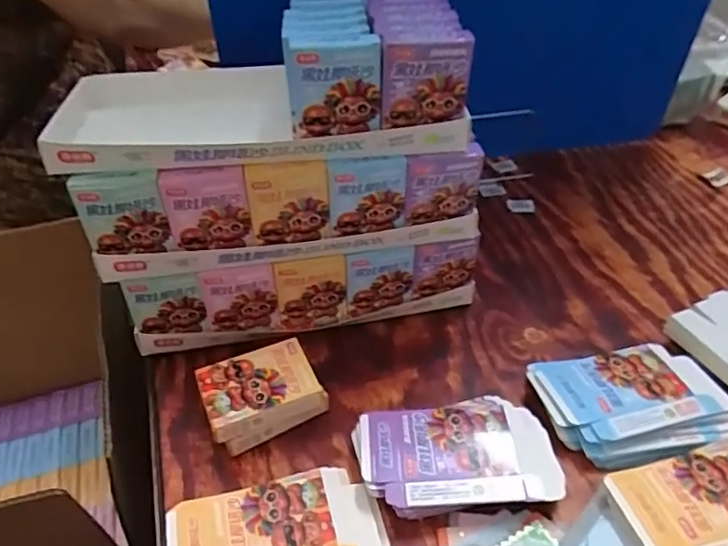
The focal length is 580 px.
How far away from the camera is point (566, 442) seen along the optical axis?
47.8 centimetres

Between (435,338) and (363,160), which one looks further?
(435,338)

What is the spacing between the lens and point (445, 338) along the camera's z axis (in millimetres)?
584

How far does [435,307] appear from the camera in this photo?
0.605 meters

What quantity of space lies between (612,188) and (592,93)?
15.2 cm

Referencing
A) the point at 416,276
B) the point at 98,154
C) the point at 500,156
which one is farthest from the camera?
the point at 500,156

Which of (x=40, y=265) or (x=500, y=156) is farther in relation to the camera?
(x=500, y=156)

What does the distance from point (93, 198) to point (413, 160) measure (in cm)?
25.3

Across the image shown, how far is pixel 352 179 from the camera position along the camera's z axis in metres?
0.478

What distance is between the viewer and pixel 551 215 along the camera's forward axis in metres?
0.736

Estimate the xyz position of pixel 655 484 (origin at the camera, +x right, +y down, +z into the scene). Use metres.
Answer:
(0.220, 0.160, 0.438)

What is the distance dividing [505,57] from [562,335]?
0.328 m

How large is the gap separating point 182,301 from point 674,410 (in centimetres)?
43.5

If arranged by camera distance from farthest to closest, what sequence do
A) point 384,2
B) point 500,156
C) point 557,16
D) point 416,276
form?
point 500,156 → point 557,16 → point 416,276 → point 384,2

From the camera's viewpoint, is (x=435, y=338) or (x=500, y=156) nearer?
(x=435, y=338)

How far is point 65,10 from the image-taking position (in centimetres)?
73.2

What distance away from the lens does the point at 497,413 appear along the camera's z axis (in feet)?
1.592

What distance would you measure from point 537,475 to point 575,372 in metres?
0.112

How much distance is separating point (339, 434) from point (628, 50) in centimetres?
64.2

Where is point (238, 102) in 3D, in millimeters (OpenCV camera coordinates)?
(-122, -166, 571)

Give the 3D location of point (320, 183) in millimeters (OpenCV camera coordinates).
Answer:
(-36, -74, 482)

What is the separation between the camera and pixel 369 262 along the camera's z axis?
54.5 centimetres

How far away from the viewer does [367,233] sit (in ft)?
1.696
